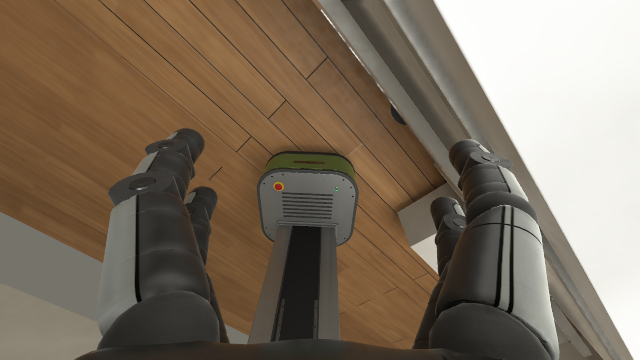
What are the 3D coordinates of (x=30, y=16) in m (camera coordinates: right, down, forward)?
(-1.171, -0.661, 0.939)

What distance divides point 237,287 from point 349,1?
1944 mm

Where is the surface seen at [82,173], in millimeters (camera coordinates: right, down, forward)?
(-1358, -37, 1327)

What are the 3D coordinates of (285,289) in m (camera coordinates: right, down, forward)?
(-0.123, 0.390, 0.827)

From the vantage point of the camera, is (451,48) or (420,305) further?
(420,305)

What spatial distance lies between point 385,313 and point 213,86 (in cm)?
206.6

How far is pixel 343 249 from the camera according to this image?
1.57 m

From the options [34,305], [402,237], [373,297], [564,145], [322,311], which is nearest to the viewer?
[564,145]

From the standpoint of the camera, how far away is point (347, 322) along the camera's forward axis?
6.714 ft

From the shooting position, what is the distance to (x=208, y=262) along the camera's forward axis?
169.3cm

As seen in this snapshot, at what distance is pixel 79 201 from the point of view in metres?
1.44

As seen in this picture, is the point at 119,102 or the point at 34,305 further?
the point at 34,305

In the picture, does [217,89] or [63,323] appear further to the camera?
[63,323]

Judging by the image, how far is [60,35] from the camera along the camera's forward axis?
3.182ft

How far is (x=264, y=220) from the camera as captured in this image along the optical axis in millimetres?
1126

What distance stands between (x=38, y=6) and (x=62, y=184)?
0.94 m

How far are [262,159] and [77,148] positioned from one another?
0.99 m

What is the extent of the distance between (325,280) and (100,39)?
4.428 feet

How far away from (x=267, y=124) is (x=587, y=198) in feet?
3.58

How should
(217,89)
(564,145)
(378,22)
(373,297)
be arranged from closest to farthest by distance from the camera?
(564,145), (378,22), (217,89), (373,297)

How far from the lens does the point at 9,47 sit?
1001 millimetres

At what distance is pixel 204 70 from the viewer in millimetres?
1020

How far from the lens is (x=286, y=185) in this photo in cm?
101.9
